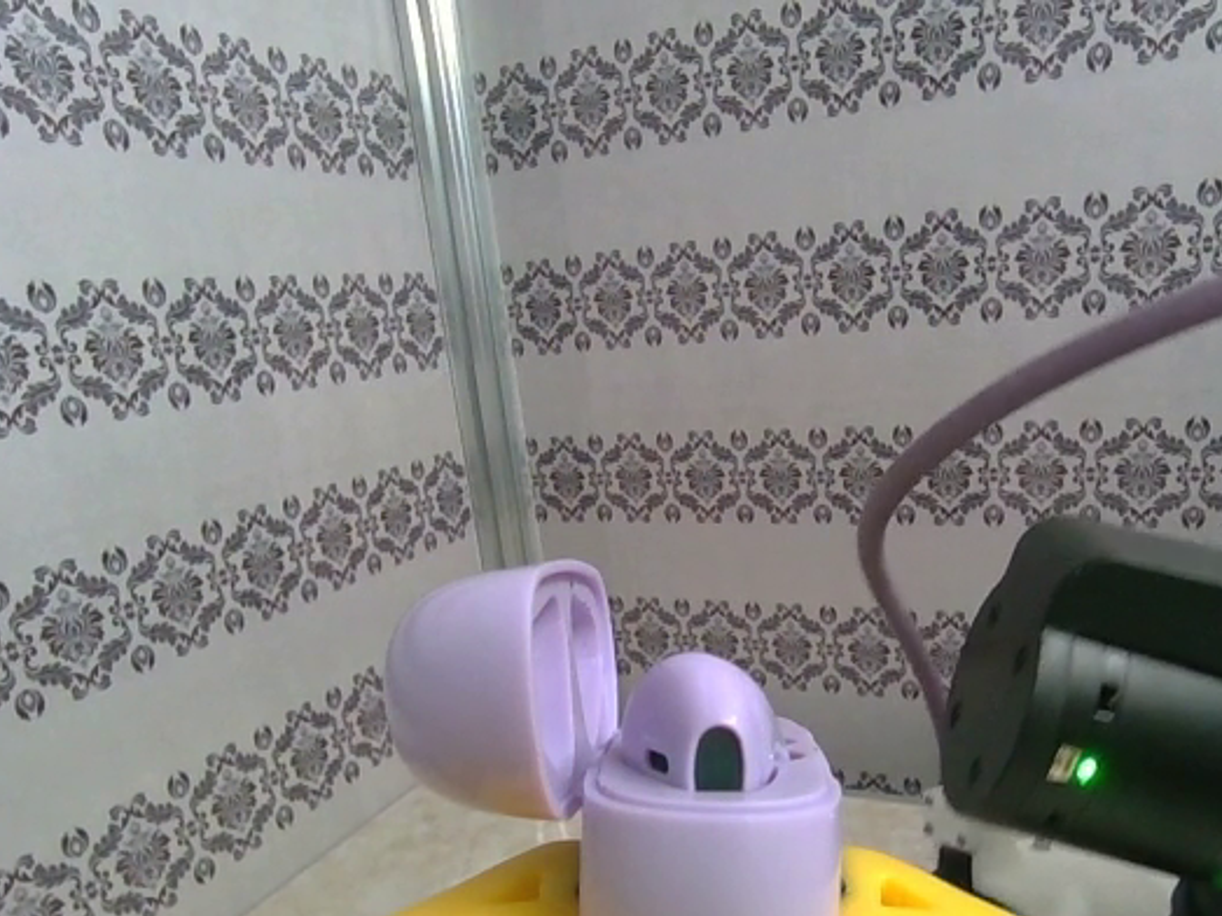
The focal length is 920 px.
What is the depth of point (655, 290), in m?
0.663
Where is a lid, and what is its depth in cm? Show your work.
Position in the image: (501, 676)
Edge pixels: (501, 571), (501, 812)
Size in the image = 812 - 571 = 241 px
Physical size ≈ 2.2 cm
Depth = focal length · physical size / size in the image = 920 · 2.2 / 241 = 8.4 cm
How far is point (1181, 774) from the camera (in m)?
0.177
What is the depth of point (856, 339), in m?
0.616
